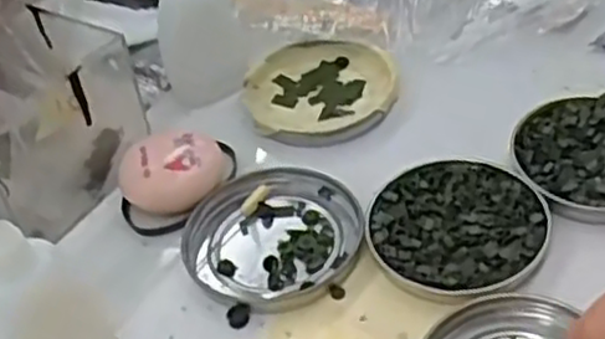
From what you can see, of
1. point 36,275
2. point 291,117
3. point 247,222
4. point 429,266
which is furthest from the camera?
point 291,117

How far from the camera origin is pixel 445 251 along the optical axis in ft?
1.203

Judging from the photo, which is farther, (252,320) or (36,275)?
(252,320)

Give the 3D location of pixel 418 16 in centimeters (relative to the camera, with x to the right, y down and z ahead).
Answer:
(6.6, -8.7, 48.7)

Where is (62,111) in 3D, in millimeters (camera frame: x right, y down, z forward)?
(-105, -26, 388)

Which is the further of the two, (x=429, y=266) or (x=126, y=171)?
(x=126, y=171)

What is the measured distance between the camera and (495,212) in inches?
14.86

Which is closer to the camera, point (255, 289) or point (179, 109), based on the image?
point (255, 289)

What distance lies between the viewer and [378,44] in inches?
18.82

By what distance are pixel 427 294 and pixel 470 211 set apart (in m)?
0.050

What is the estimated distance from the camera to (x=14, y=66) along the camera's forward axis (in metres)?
0.477

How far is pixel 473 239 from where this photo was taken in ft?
1.212

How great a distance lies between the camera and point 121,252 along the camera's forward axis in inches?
16.09

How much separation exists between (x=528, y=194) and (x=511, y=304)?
61 mm

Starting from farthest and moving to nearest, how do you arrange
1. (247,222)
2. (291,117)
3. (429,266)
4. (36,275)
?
(291,117), (247,222), (429,266), (36,275)

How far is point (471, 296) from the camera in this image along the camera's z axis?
0.347 meters

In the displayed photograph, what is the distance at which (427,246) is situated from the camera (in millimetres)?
369

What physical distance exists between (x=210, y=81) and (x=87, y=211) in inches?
4.04

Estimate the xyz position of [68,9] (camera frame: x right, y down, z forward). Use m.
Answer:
(-0.136, -0.094, 0.515)

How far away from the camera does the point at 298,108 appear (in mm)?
464

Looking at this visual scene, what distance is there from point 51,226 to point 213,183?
0.261 feet

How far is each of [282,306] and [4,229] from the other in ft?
0.383

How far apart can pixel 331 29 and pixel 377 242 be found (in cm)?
16.1
